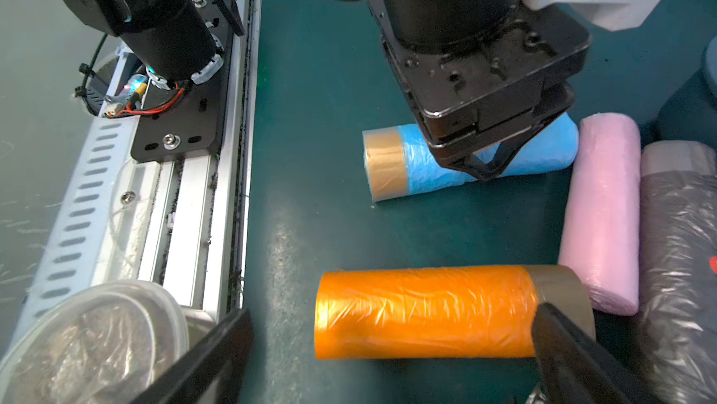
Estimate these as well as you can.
<question>How long is the pink roll at pixel (601,206) please?
[1] 13.5 cm
[2] 28.0 cm</question>
<answer>1</answer>
<question>Need depth of the dark grey roll at pixel (688,259) from the camera.
[1] 16.7 cm
[2] 9.0 cm
[3] 31.0 cm</question>
<answer>1</answer>
<question>Depth to the pink roll at pixel (601,206), please.
[1] 19.0 cm
[2] 11.1 cm</question>
<answer>1</answer>
